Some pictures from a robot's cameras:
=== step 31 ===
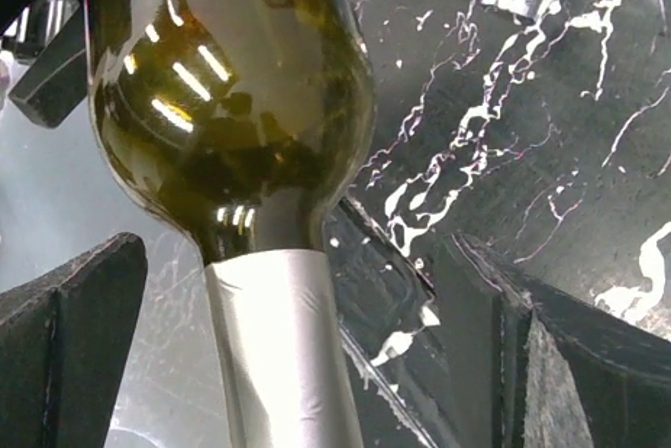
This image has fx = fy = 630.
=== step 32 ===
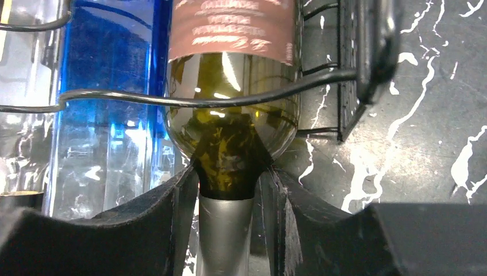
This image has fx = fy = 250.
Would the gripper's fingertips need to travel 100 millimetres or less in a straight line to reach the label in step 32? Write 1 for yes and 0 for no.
1
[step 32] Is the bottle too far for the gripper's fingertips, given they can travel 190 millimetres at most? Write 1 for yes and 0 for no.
0
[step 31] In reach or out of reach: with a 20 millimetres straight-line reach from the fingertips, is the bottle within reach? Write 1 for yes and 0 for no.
0
